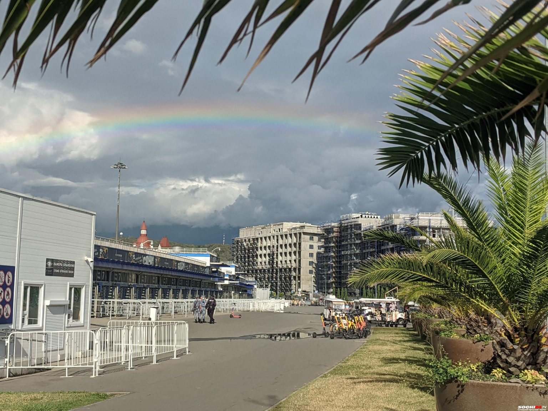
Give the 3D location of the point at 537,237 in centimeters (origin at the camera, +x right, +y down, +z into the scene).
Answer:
(312, 38, 691)

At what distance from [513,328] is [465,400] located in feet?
5.34

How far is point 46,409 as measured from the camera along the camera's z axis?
31.1ft

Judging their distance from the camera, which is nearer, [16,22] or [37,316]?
[16,22]

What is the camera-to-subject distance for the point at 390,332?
107 ft

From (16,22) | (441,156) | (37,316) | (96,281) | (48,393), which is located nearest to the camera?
(16,22)

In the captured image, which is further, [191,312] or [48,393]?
[191,312]

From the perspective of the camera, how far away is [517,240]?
7.69 metres

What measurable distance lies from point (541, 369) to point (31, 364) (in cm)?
1216

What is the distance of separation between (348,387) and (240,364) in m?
5.12

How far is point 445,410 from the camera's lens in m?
7.15

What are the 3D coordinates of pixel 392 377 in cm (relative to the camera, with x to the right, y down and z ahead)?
(261, 381, 1288)

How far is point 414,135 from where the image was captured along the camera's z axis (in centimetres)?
455

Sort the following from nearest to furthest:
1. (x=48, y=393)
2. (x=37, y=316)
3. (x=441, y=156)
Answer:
(x=441, y=156), (x=48, y=393), (x=37, y=316)

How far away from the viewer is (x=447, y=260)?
8461 mm

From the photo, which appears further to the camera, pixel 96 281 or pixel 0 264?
pixel 96 281

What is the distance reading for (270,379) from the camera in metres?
13.3

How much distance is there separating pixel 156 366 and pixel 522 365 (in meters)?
10.5

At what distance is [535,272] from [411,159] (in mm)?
3432

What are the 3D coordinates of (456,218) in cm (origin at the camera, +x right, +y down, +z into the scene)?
(399, 28, 1273)

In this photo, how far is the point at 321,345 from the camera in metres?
22.9

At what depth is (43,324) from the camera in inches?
648

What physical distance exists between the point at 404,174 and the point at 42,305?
14194 mm
